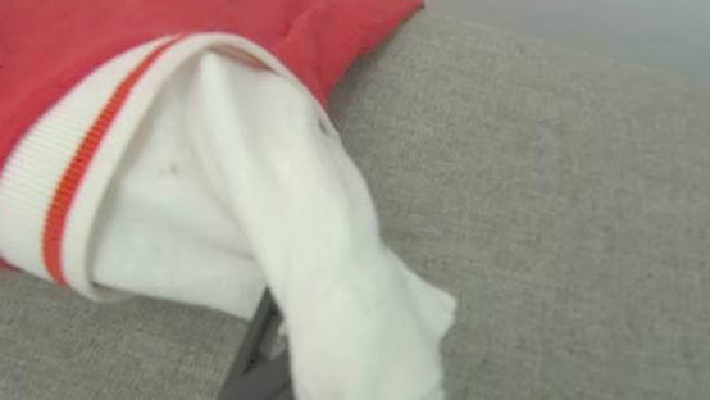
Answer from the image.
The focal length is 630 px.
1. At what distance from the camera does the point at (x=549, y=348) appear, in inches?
6.7 in.
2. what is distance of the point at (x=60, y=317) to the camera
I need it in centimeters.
It's roughly 15.8 cm from the lens.
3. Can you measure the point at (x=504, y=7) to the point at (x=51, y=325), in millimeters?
That's roughly 338 mm.
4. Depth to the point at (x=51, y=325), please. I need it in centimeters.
Close to 15.7 cm.
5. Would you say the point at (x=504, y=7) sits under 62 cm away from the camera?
Yes.
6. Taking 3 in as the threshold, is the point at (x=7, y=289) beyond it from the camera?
Yes.
